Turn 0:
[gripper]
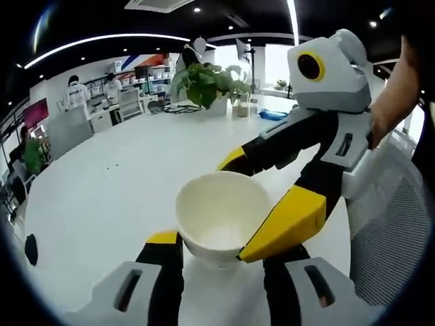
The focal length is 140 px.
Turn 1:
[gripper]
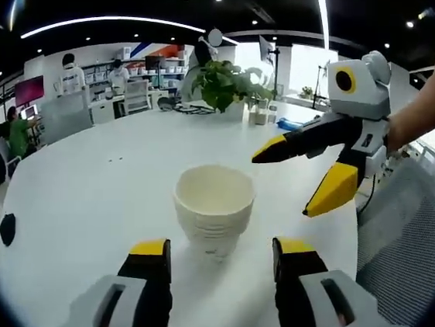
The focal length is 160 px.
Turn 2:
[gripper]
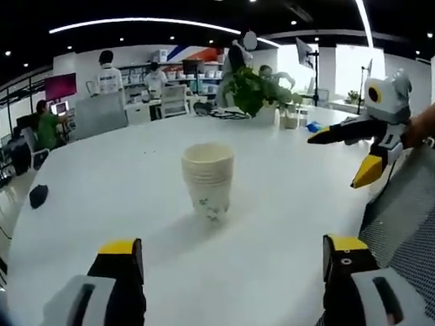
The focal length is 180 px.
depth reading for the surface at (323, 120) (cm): 102.5
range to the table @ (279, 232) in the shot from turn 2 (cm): 24.8
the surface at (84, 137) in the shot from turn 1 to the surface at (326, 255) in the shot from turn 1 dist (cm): 95.9
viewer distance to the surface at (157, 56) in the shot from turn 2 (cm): 468.7
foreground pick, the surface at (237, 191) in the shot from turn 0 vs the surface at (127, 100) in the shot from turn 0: surface at (237, 191) in the shot from turn 0
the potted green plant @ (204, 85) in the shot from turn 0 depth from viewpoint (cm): 60.9
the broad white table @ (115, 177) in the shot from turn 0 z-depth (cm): 31.1
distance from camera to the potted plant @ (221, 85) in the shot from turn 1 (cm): 67.3
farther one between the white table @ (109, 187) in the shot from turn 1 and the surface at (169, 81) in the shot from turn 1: surface at (169, 81) in the shot from turn 1
